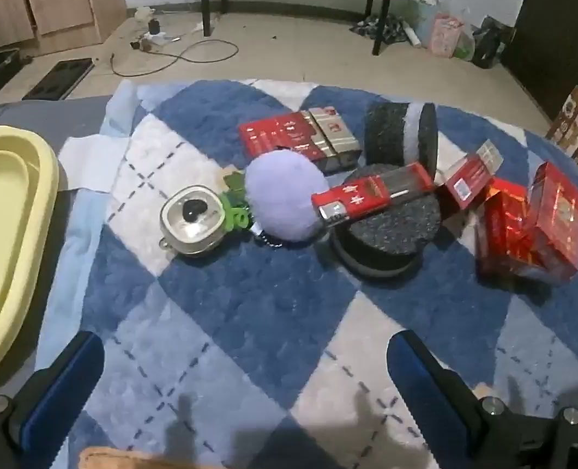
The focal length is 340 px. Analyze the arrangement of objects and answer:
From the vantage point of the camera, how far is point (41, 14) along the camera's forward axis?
3.334 ft

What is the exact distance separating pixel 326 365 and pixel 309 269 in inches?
2.59

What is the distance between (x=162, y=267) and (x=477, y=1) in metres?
2.231

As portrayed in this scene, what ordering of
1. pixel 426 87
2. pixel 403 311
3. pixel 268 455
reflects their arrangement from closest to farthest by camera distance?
1. pixel 268 455
2. pixel 403 311
3. pixel 426 87

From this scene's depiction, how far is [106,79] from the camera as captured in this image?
3.633 feet

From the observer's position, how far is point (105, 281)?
207 mm

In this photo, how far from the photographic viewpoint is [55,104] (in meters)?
0.308

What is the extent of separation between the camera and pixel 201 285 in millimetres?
216

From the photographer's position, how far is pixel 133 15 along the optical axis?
4.799ft

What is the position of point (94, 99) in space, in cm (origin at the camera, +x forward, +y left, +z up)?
(31.4, 21.6, 15.6)

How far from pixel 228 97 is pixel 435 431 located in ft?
1.038

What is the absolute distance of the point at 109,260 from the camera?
21.5 centimetres

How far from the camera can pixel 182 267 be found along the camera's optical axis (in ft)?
0.723

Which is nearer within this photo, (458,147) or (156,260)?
(156,260)

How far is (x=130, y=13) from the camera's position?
145.8 centimetres

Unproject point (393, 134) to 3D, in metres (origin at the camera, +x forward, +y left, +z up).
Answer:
(0.219, -0.074, 0.069)

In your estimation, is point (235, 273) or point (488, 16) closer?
point (235, 273)

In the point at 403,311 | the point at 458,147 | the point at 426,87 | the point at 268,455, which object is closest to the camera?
the point at 268,455

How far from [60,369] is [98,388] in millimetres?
129

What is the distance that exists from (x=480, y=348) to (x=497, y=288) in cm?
5.5

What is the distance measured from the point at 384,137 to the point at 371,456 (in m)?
0.209

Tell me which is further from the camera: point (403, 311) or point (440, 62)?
point (440, 62)

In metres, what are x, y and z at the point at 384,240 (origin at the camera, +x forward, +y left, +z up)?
(0.193, -0.056, -0.003)
